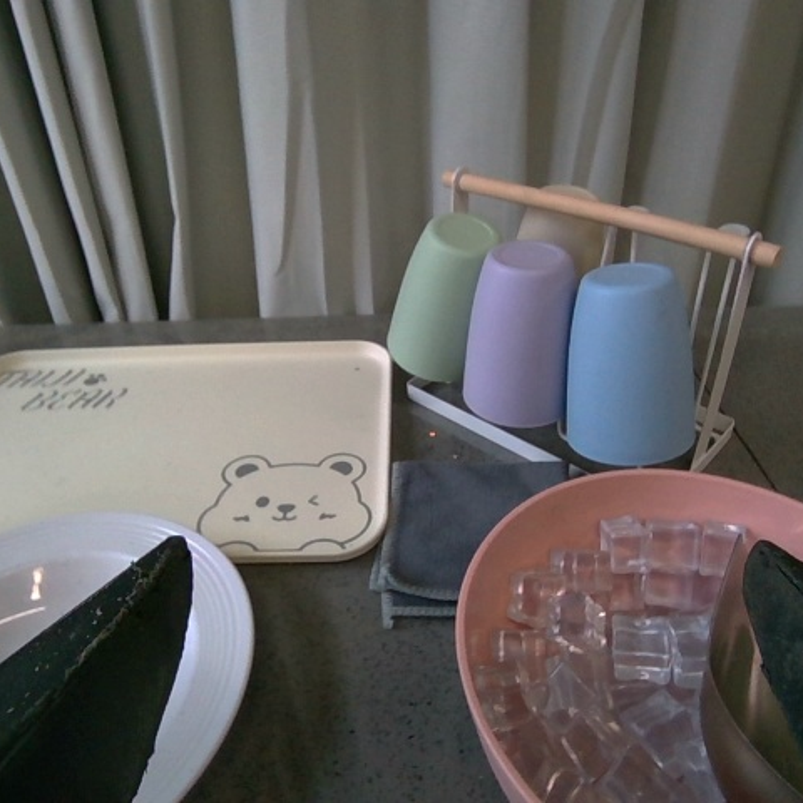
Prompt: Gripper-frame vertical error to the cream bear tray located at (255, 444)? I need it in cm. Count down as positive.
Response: 20.8

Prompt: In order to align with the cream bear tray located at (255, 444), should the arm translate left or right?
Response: left

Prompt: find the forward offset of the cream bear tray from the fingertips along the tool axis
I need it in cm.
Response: 35.1

